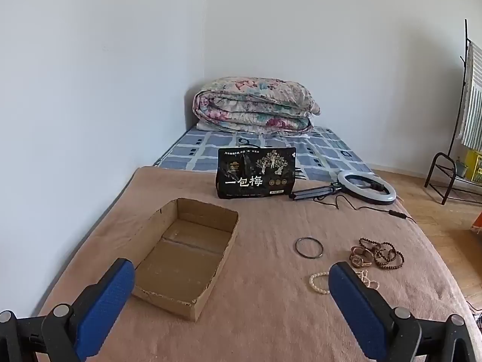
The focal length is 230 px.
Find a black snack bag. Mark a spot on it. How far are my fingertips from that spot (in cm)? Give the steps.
Where the fingertips would meet: at (228, 256), depth ≈ 13.1 cm
Black snack bag: at (248, 170), depth ≈ 67.1 cm
Forward = object depth − fingertip depth = 67.1 − 13.1 = 54.0 cm
Right of the fingertips ≈ 5.6 cm
Down from the fingertips ≈ -10.5 cm
Distance = √(forward² + right² + down²) = √(54.0² + 5.6² + (-10.5)²) = 55.3 cm
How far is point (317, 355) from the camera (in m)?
0.29
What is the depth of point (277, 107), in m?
1.27
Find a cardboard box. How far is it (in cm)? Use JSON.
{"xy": [179, 253], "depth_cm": 47.9}
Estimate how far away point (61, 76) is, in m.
0.35
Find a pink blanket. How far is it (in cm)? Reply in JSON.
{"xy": [267, 340], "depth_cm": 32.3}
